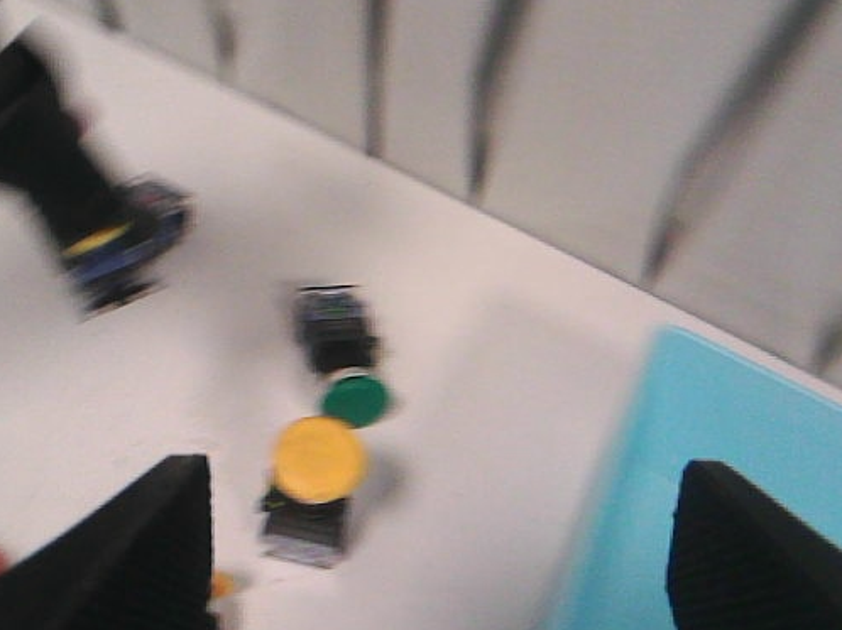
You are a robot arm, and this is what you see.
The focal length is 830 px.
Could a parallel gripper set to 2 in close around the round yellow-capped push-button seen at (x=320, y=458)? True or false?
true

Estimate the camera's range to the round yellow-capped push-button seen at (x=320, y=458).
That's 13.5 in.

